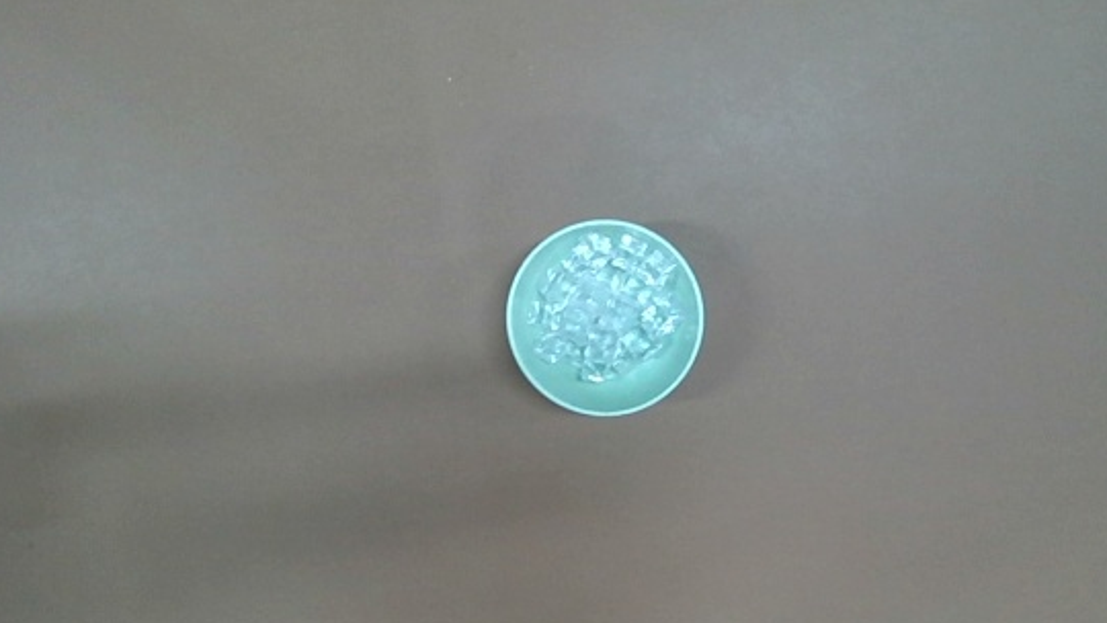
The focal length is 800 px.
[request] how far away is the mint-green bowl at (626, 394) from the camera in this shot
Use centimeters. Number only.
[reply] 57.4
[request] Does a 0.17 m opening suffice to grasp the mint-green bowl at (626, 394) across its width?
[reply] Yes.
